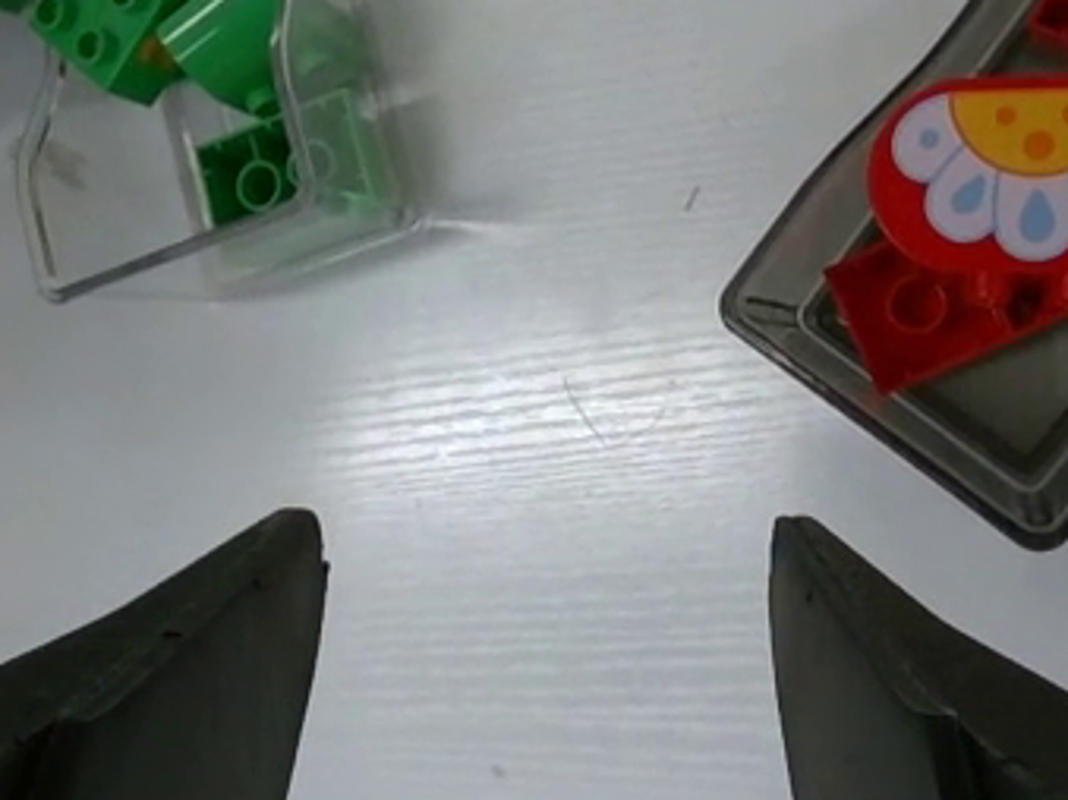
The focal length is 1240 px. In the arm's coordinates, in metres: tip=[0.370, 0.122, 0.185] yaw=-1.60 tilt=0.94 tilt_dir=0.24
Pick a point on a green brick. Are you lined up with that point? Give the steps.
Green brick: at (102, 14)
Going straight down, the gripper lands at: (803, 478)
Error right in the picture ≈ -0.165 m
Error up in the picture ≈ 0.115 m
Picture right, in the arm's axes = (cos(yaw), sin(yaw)) = (cos(-1.60), sin(-1.60)) = (-0.029, -1.000)
Picture up, in the arm's axes = (-sin(yaw), cos(yaw)) = (1.000, -0.029)
Move = error right × picture right + error up × picture up = -0.165 × (-0.029, -1.000) + 0.115 × (1.000, -0.029) = (0.120, 0.162) m
Target = tip + move = (0.370, 0.122) + (0.120, 0.162) = (0.490, 0.284) m
Length of the move = √(0.120² + 0.162²) = 0.202 m
Lined up (within 0.02 m)? 0.202 ≥ 0.02, so no
